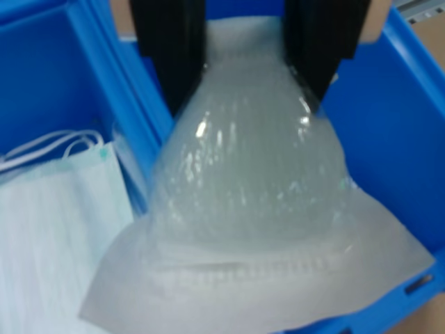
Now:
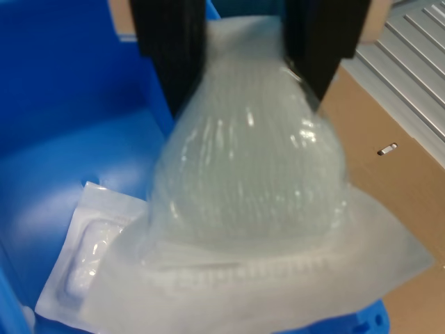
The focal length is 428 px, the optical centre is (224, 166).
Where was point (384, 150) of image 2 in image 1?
out of view
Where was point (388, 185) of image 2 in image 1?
out of view
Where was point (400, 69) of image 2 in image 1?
out of view
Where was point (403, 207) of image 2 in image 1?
out of view
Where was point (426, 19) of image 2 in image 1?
out of view
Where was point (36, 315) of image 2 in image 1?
hidden
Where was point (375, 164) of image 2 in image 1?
out of view
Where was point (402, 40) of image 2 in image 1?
out of view
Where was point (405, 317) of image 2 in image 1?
out of view
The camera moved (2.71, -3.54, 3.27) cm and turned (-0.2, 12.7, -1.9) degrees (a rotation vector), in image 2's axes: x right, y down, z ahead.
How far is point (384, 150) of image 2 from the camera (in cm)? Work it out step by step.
In image 1: out of view, so can't triangulate
Depth ≈ 38.0 cm
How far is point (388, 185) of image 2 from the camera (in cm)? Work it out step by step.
In image 1: out of view, so can't triangulate
Depth ≈ 36.1 cm
